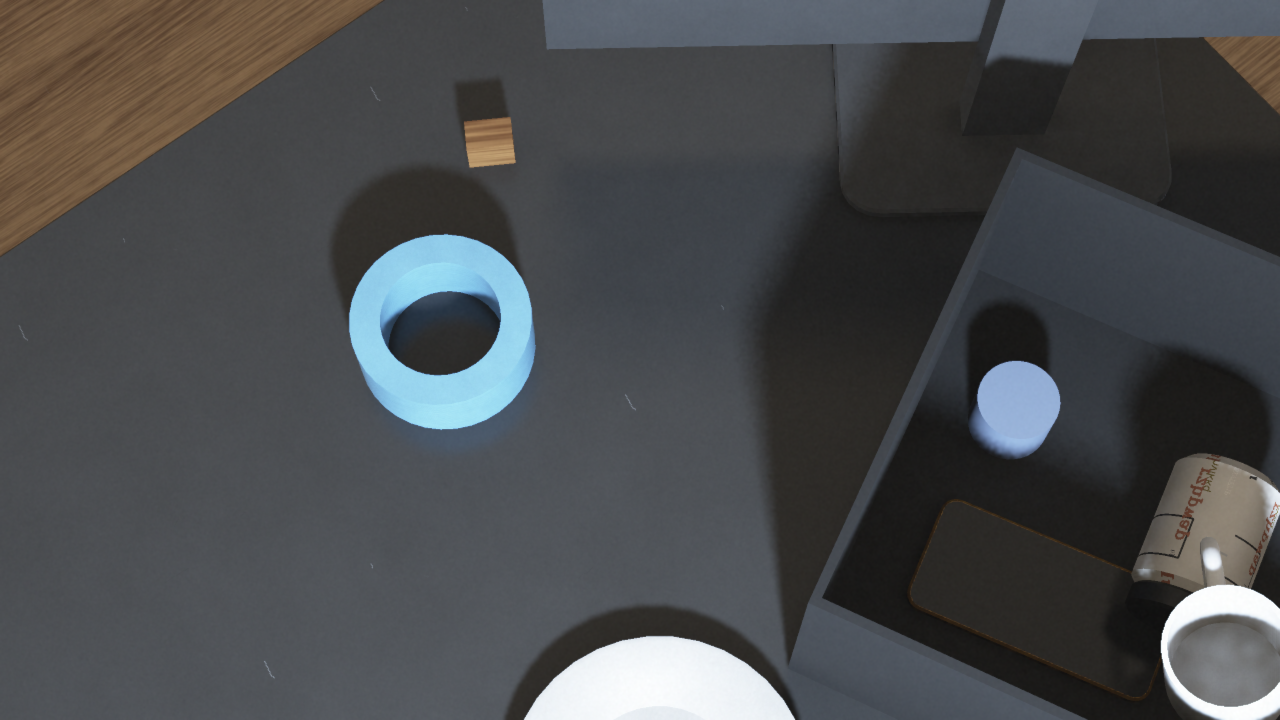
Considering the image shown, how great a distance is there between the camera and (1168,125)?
55.89 inches

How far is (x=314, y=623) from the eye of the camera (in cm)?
130.2

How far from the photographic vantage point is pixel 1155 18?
1.316 m

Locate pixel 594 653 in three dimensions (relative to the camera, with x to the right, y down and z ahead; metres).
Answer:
(-0.027, 0.177, 1.273)

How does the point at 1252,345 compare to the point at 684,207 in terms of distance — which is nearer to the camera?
the point at 1252,345

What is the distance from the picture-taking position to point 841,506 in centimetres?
132.8

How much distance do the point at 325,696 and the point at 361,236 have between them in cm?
30.6

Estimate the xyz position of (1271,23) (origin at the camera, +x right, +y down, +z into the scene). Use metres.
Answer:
(0.397, -0.212, 1.325)

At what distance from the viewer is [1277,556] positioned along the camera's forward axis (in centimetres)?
131.3

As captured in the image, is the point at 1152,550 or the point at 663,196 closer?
the point at 1152,550

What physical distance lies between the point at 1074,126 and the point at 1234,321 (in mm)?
195

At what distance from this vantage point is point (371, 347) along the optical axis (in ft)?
4.310

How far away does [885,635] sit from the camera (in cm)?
112.7

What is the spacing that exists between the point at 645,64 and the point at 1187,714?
563 mm

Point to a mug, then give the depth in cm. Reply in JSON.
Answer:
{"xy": [1222, 649], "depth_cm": 121.7}

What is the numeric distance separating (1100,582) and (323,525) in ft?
1.590

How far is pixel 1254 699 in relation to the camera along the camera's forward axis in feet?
3.948

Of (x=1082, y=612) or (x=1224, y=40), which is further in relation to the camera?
(x=1224, y=40)
